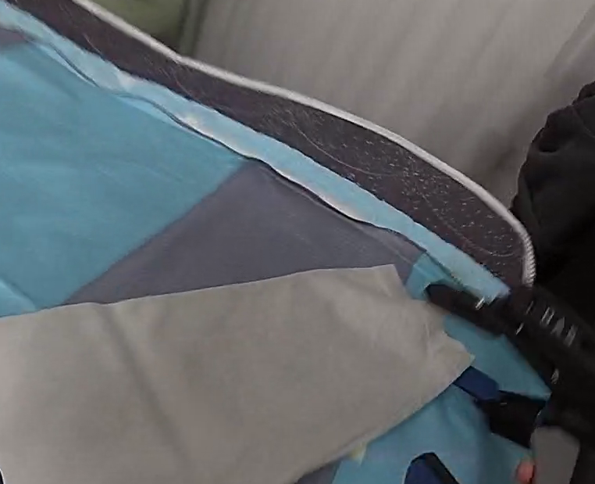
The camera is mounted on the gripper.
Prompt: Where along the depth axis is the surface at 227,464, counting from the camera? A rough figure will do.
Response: 0.19 m.

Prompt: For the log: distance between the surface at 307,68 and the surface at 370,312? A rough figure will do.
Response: 0.77 m.

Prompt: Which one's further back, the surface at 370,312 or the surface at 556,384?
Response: The surface at 370,312.

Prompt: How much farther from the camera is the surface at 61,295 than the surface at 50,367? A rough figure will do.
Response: 0.04 m.

